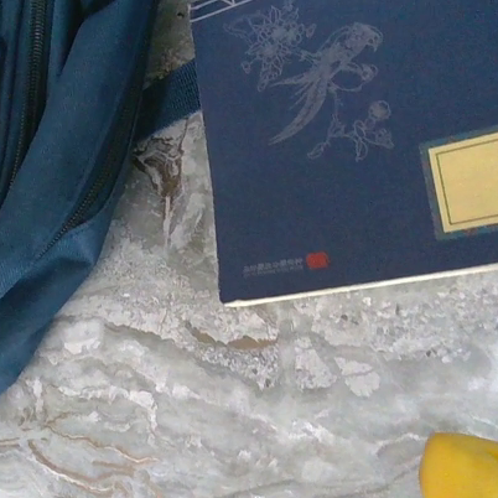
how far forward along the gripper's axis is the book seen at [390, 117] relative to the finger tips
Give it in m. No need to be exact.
roughly 0.11 meters
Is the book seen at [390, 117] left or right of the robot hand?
right
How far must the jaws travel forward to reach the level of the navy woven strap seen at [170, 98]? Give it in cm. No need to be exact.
roughly 17 centimeters
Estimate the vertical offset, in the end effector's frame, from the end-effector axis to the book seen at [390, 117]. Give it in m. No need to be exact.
up: 0.05 meters
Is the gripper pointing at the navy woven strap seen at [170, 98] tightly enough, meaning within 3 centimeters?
no
